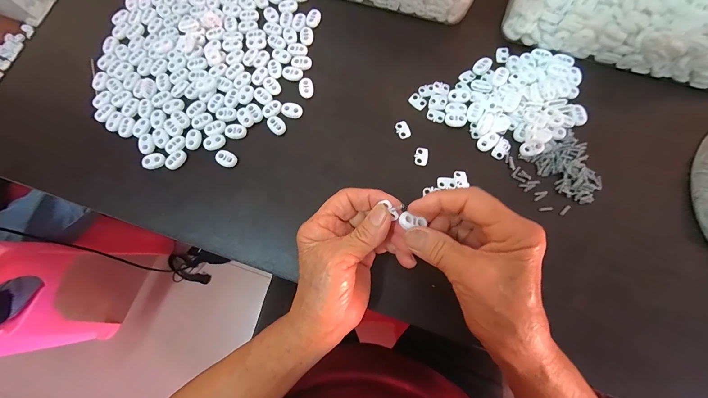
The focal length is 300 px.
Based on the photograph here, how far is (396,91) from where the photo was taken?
32.6 centimetres

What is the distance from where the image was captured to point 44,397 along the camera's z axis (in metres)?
1.20

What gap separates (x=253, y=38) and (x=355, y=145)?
17.6cm

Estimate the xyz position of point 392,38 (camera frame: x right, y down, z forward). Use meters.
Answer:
(0.045, -0.187, 0.347)

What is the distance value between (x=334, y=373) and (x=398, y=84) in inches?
12.82

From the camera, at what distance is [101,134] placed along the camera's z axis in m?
0.54

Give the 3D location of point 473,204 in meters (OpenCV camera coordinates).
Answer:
(0.079, 0.004, 0.196)

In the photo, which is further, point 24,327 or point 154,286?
point 154,286

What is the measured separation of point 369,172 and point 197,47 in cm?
24.3

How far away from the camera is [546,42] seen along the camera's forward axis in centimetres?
32.1

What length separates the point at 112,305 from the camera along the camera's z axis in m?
1.07

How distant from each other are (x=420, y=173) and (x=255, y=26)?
257 mm

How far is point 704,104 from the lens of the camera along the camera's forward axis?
1.030 feet

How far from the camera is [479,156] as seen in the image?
1.006ft

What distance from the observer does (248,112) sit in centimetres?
31.9

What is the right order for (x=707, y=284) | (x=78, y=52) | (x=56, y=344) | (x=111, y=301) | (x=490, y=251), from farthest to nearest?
(x=111, y=301) → (x=56, y=344) → (x=78, y=52) → (x=707, y=284) → (x=490, y=251)

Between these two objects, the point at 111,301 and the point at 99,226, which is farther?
the point at 111,301

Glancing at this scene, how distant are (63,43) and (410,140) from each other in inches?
18.15

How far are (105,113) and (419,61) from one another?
350 millimetres

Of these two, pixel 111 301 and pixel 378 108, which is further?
pixel 111 301

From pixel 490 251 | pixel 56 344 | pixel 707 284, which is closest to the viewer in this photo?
pixel 490 251

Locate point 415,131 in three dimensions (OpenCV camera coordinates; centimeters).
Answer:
(6.5, -7.1, 31.5)

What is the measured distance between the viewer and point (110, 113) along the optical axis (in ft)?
1.05
